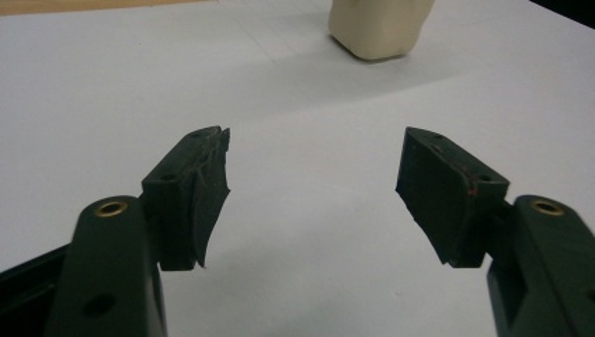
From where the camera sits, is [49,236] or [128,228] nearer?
[128,228]

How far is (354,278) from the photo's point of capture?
0.539 ft

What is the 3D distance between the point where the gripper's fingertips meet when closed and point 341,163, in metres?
0.115

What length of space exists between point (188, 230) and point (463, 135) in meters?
0.253

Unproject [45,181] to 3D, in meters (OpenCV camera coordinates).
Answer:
(-0.149, 0.008, 0.179)

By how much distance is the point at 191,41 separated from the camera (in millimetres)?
306

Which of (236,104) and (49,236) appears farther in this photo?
(236,104)

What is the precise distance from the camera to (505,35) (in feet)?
1.379

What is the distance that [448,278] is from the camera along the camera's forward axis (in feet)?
0.561

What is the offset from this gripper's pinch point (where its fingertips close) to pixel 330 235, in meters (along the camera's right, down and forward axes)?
(0.015, 0.044, 0.072)

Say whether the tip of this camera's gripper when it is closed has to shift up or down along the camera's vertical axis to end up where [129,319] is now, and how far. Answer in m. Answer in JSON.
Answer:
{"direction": "down", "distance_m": 0.028}

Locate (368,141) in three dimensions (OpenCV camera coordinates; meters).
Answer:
(0.056, -0.022, 0.240)

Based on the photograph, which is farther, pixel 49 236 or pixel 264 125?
pixel 264 125

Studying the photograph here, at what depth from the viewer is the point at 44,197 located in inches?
6.79

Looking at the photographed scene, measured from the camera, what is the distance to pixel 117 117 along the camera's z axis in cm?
22.2

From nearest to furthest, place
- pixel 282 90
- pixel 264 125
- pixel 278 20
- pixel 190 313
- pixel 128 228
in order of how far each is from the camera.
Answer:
1. pixel 128 228
2. pixel 190 313
3. pixel 264 125
4. pixel 282 90
5. pixel 278 20

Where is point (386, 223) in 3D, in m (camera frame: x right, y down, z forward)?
(0.056, 0.034, 0.191)

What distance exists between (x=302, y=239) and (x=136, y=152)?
125 mm

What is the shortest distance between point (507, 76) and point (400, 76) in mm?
136

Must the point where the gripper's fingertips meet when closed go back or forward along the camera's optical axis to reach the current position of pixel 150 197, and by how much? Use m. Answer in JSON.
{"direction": "back", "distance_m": 0.032}

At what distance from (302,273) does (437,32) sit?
0.379 metres

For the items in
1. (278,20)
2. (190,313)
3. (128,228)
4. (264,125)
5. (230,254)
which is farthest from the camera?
(278,20)

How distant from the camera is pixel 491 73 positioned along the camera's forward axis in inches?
13.45

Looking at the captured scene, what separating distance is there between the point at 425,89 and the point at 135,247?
11.98 inches

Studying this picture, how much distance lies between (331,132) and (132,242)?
0.193 m

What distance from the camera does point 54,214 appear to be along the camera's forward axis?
16.6 cm

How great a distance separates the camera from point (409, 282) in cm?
16.7
